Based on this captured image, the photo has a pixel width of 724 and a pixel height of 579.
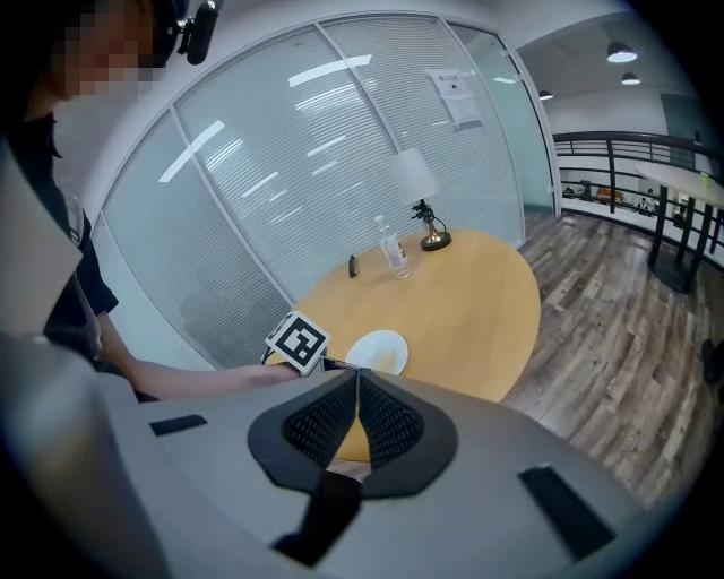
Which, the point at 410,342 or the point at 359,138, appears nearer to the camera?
the point at 410,342

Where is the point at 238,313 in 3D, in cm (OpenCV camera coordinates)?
(-94.7, 20.6, 114.0)

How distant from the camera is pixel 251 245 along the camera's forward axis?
0.985 metres

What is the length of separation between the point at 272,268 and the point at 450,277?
105.1cm

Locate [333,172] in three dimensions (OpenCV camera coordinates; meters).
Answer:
(-0.171, -0.699, 0.917)

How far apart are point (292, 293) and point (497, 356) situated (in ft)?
3.821

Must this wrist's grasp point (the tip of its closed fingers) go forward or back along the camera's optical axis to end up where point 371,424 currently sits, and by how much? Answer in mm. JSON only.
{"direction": "back", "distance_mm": 21}

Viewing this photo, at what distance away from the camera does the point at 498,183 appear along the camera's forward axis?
109.7cm

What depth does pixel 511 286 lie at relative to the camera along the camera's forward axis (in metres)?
0.336

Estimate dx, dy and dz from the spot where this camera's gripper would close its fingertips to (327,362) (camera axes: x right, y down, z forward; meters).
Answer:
(-0.041, 0.055, 0.123)

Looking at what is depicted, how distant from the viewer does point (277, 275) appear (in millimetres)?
1087

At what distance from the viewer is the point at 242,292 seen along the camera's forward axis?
1.089 metres

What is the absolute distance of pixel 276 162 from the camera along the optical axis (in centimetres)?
83.2

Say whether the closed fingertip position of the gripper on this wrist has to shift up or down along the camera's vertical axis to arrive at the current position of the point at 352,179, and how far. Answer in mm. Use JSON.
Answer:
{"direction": "up", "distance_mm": 721}

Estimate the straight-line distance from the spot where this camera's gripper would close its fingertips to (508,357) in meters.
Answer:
0.300

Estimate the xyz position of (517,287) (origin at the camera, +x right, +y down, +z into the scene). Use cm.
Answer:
(37.4, 0.2, 32.3)

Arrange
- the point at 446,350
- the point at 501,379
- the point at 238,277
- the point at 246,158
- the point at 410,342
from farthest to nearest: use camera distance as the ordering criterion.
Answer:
the point at 238,277 → the point at 246,158 → the point at 410,342 → the point at 446,350 → the point at 501,379

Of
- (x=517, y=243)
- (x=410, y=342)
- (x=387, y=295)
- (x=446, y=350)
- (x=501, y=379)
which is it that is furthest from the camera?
(x=517, y=243)

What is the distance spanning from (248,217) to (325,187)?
0.524 metres

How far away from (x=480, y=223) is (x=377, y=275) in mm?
1143

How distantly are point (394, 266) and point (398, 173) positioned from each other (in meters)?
0.346

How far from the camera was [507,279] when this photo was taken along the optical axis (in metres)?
0.359

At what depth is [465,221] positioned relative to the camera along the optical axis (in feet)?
3.853

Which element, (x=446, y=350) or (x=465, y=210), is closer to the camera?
(x=446, y=350)

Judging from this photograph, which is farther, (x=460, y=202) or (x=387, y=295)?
(x=460, y=202)

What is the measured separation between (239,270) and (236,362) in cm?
91.1

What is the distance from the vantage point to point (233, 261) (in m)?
0.999
